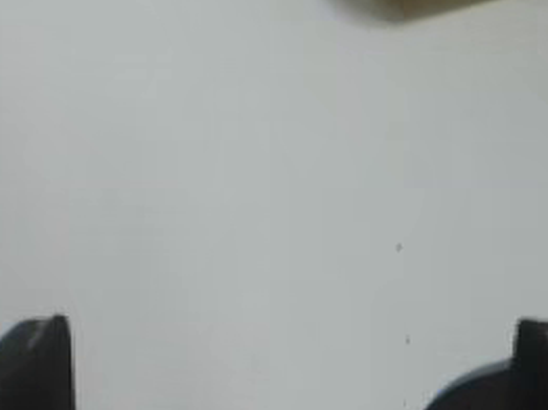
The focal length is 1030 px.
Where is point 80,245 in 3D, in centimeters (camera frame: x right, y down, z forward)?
(-7.4, 1.5, 39.3)

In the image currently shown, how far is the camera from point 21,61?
42.7 centimetres

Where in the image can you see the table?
(302, 385)

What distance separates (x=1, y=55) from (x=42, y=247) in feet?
0.298

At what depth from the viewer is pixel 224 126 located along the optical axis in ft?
1.379

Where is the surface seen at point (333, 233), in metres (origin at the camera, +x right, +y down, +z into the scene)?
(0.023, 0.011, 0.403)

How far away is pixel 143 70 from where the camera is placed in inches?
16.91

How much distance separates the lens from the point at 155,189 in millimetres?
406

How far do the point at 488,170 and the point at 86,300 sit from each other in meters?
0.167

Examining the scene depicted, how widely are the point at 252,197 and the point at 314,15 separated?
94 mm

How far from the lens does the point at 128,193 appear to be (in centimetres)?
40.4

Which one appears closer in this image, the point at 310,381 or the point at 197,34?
the point at 310,381

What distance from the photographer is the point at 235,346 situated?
380 mm

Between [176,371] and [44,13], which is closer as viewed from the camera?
[176,371]

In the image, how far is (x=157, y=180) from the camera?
16.05 inches

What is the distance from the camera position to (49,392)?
0.355 ft

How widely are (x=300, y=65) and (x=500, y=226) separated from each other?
10.7cm
